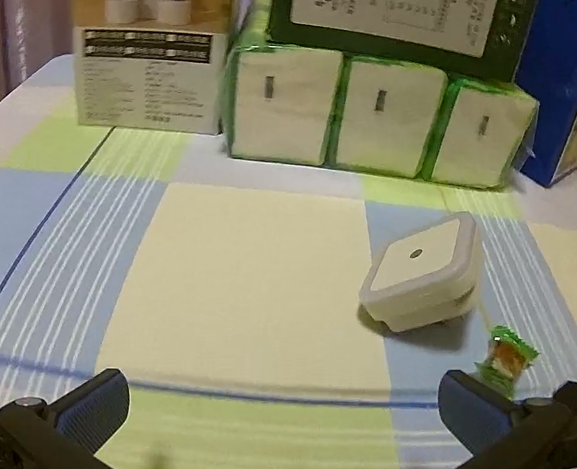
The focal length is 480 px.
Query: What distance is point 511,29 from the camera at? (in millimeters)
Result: roughly 319 mm
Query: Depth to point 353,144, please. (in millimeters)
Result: roughly 375 mm
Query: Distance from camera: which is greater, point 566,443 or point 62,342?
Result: point 62,342
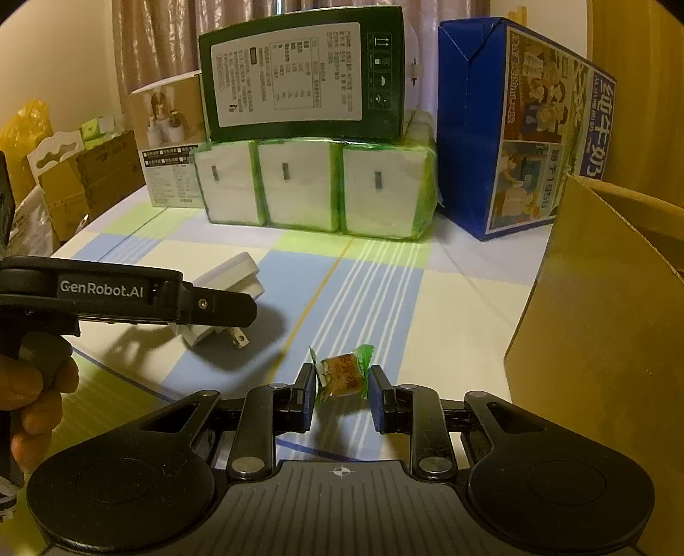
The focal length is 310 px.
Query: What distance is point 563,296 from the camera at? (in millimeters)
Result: roughly 119 mm
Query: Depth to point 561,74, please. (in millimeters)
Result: roughly 213 mm
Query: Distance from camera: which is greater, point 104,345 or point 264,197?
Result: point 264,197
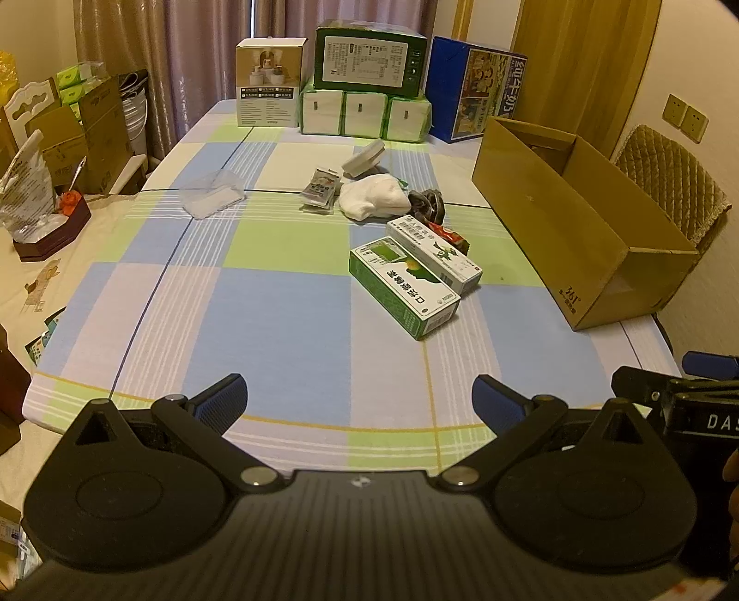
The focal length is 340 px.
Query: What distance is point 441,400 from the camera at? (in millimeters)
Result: roughly 288 mm
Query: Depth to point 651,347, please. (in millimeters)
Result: roughly 347 mm
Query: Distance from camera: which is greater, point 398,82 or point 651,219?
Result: point 398,82
